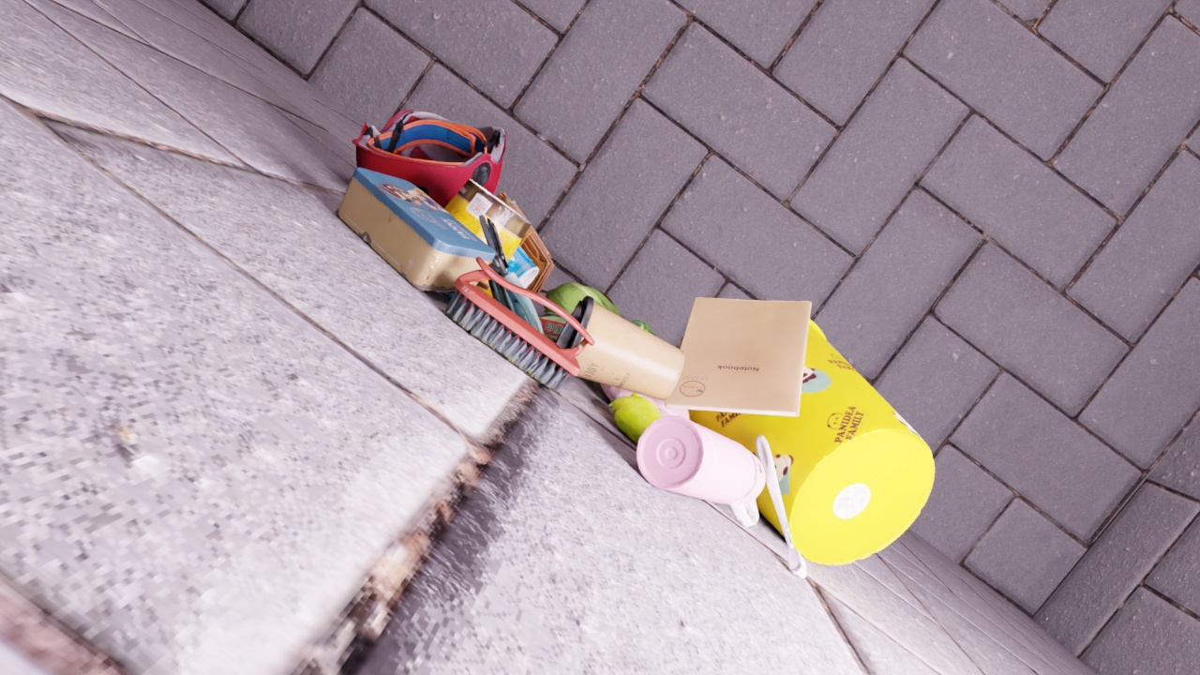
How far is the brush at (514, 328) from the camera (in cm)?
83.4
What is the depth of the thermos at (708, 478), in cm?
82.3
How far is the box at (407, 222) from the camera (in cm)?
89.7
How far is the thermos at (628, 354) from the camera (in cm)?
94.8
